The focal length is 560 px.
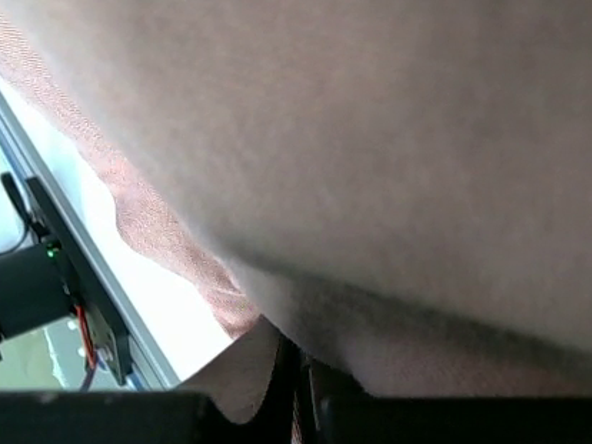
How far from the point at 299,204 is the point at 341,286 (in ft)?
0.052

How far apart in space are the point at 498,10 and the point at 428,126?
0.055ft

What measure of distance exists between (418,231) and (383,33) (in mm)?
29

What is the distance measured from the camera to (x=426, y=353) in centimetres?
9.2

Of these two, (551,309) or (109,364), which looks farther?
(109,364)

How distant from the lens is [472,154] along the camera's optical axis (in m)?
0.074

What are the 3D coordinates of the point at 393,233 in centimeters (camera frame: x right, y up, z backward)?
(1.5, -0.2, -8.5)

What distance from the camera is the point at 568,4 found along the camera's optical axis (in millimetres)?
64

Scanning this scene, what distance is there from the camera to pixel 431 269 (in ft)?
0.276

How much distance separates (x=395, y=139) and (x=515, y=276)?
0.025 meters

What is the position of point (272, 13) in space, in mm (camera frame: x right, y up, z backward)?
(-4, 32, -87)

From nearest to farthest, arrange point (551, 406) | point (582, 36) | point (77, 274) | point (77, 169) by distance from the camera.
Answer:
point (551, 406), point (582, 36), point (77, 169), point (77, 274)

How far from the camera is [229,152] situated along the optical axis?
0.328ft

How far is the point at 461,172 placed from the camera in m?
0.076

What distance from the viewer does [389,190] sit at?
0.272 feet

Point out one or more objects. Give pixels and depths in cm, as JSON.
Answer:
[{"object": "pink t-shirt", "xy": [413, 92], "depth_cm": 7.6}]

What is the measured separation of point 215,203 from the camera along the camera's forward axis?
0.108 m

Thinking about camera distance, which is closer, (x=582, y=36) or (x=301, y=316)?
(x=582, y=36)
